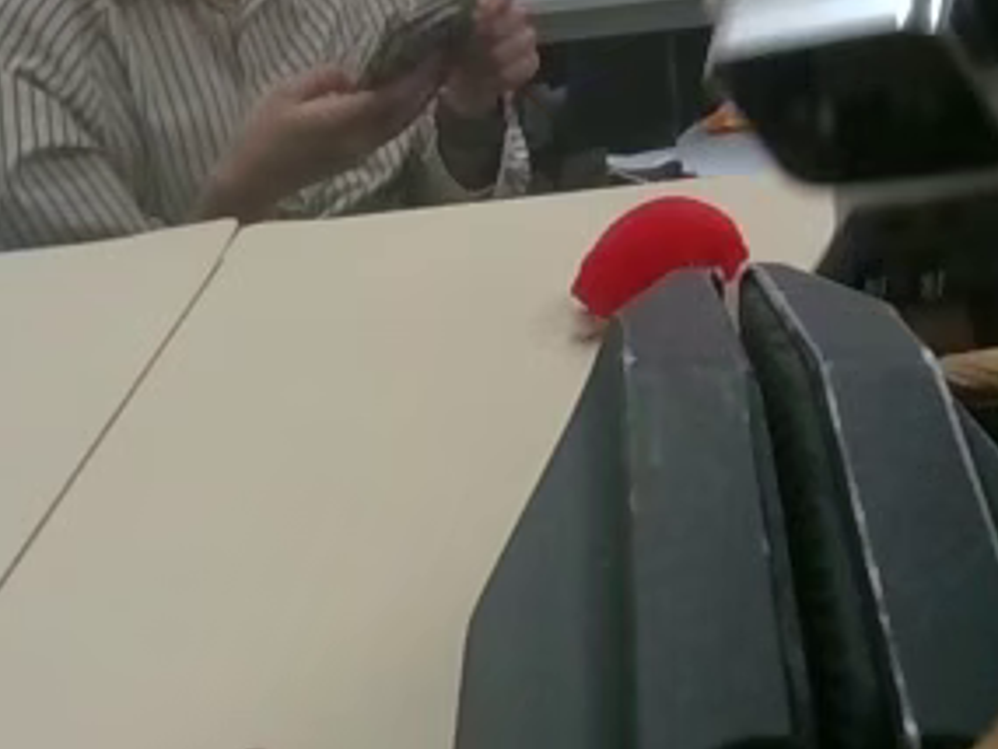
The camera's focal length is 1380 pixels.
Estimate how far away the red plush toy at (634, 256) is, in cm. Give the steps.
Actual span ~ 7.0 cm
Edge pixels: (575, 277), (734, 223)
Span in the image = sqrt((734 - 575)**2 + (277 - 223)**2) = 168 px
Distance = focal length * actual span / span in the image = 1380 * 7.0 / 168 = 57.5 cm
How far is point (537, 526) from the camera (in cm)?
7.3
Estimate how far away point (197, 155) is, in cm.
104.5
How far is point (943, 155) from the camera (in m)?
0.233
